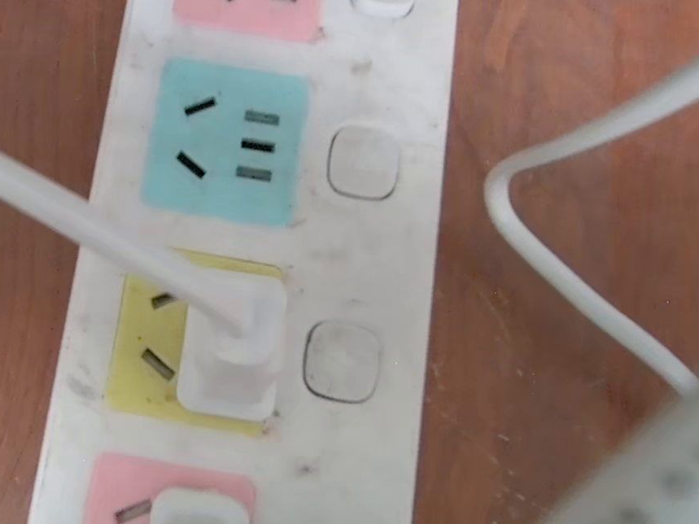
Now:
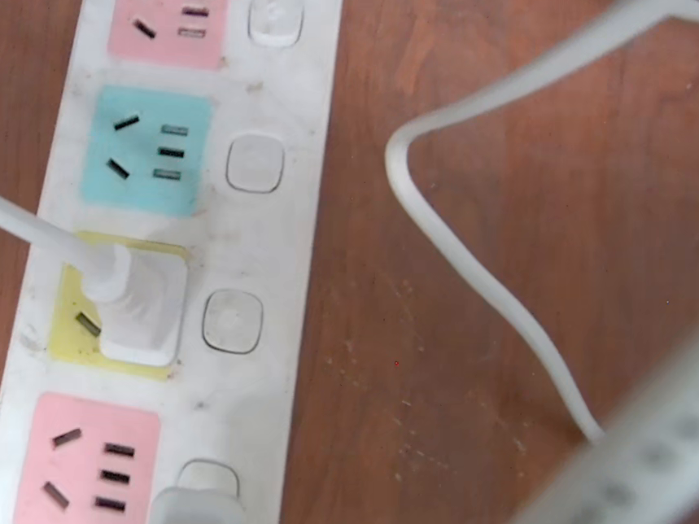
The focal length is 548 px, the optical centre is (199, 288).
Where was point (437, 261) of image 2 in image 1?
[535, 269]
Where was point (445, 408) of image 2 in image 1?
[548, 443]
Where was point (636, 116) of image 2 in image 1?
out of view
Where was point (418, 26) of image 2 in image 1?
out of view
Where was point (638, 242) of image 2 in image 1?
out of view
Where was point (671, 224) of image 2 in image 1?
out of view
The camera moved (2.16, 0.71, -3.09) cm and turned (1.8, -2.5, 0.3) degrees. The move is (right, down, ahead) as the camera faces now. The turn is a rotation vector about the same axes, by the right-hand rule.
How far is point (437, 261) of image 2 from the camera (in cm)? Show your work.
Match in image 1: (535, 269)
Lens distortion: small
With the camera's turn undone = (535, 269) rotated by (-1.8, 2.5, -0.3) degrees = (569, 284)
Disparity in x = 569 - 437 = 132 px
Pixels from centre = 569 - 199 = 370 px
Depth = (focal length * move right - pixels from centre * move ahead) / disparity = (548 * 2.16 - 370 * (-3.09)) / 132 = (1183.68 - (-1143.3)) / 132 = 2326.98 / 132 = 17.6 cm
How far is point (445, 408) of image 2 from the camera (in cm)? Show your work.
Match in image 1: (548, 443)
Lens distortion: small, but non-square pixels can throw off triangulation
Depth by eye: about 16.8 cm
